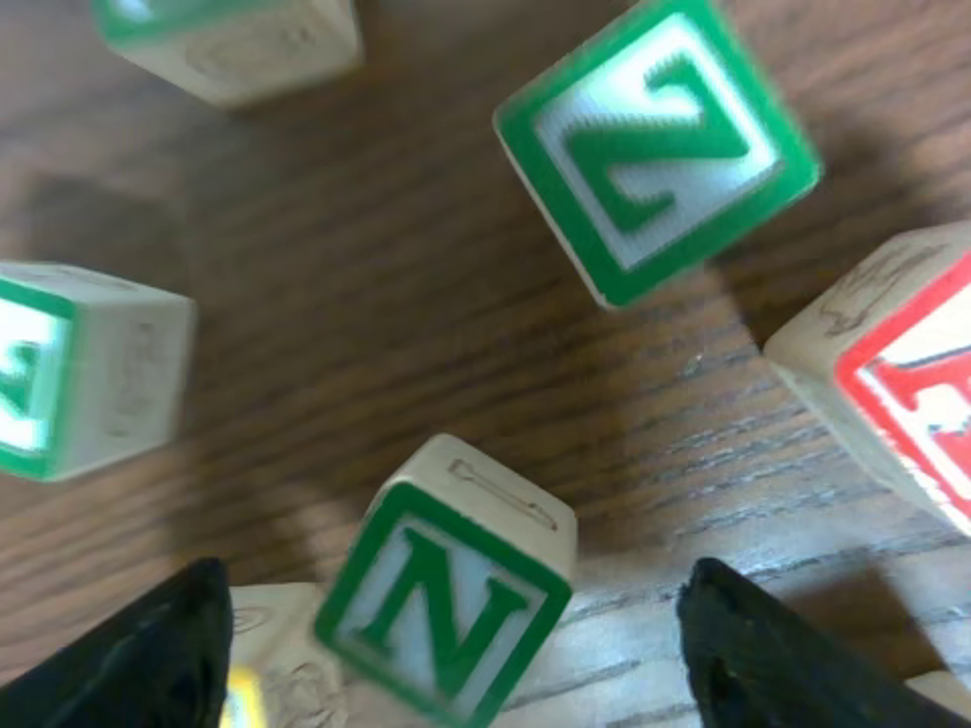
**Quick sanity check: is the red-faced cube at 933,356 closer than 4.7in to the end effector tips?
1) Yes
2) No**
1

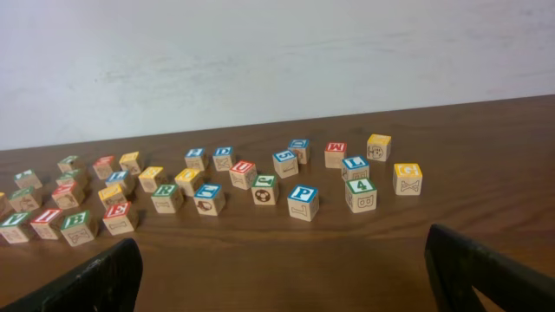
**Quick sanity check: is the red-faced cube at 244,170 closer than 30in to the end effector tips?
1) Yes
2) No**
1

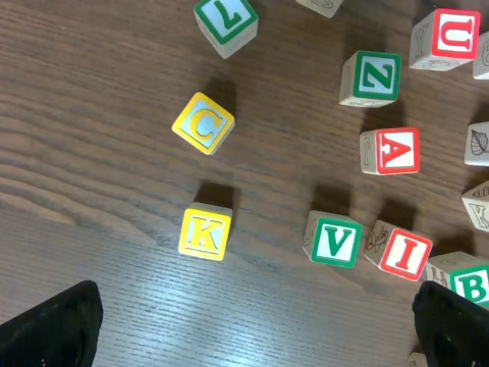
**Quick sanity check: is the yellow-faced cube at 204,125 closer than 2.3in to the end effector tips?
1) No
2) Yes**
1

